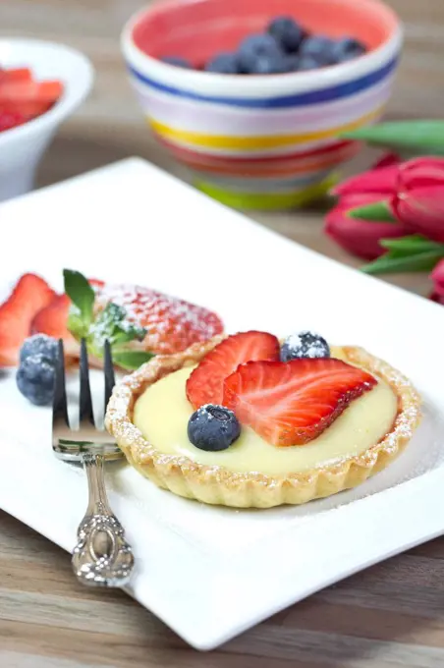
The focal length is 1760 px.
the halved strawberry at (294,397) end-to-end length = 4.4cm.
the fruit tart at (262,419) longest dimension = 8.9cm.
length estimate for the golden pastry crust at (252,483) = 8.0cm.
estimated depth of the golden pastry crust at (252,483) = 47.8cm.
